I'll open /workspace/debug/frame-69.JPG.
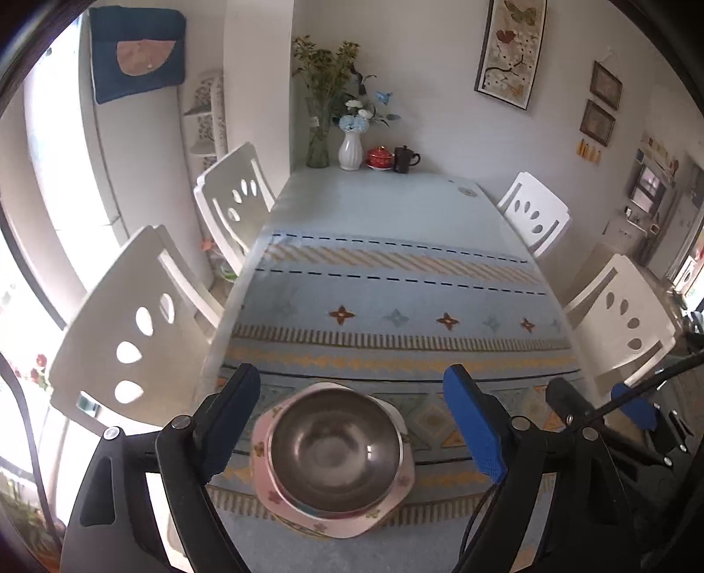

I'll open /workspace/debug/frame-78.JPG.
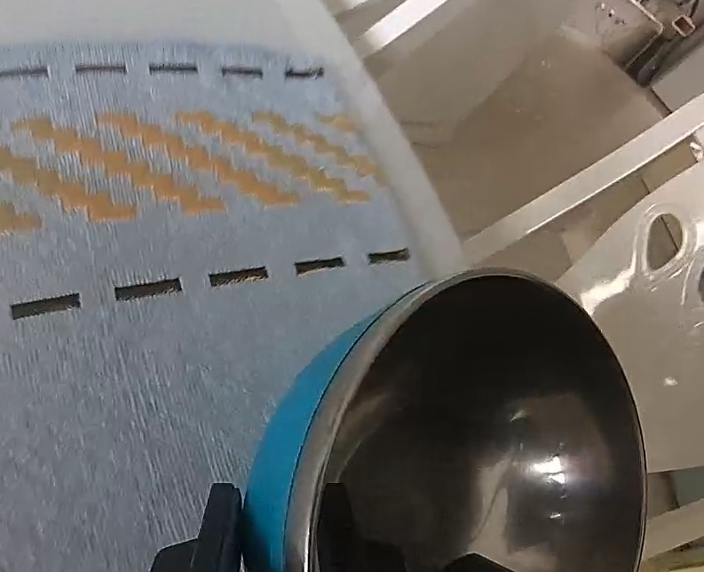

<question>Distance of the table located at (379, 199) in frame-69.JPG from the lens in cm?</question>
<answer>80.9</answer>
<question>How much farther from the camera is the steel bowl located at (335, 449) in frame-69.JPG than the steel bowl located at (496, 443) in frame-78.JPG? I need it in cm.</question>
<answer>7.3</answer>
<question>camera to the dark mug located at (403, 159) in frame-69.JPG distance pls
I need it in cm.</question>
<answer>96.9</answer>
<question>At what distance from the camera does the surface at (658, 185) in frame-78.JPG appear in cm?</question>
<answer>45.8</answer>
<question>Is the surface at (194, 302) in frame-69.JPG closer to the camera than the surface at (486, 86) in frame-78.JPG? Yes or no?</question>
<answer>yes</answer>
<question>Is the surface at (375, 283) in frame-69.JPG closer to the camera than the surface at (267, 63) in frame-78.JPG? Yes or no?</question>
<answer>no</answer>
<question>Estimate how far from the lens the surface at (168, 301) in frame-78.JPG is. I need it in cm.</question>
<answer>19.8</answer>
